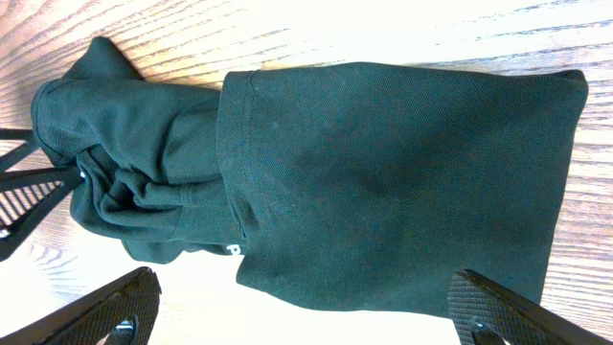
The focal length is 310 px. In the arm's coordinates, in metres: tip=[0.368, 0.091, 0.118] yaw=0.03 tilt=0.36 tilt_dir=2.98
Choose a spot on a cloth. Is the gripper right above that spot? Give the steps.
Cloth: at (390, 168)
Where the gripper would land: (360, 180)
Error right in the image ≈ 0.015 m
Error up in the image ≈ 0.007 m
Image right, in the arm's axes = (cos(yaw), sin(yaw)) = (cos(0.03), sin(0.03)) = (1.000, 0.030)
Image up, in the arm's axes = (-sin(yaw), cos(yaw)) = (-0.030, 1.000)
Move = error right · image right + error up · image up = 0.015 · (1.000, 0.030) + 0.007 · (-0.030, 1.000) = (0.015, 0.007) m
Target = tip + move = (0.368, 0.091) + (0.015, 0.007) = (0.383, 0.098) m
Distance to move = √(0.015² + 0.007²) = 0.017 m
Lined up (within 0.02 m)? 0.017 < 0.02, so yes
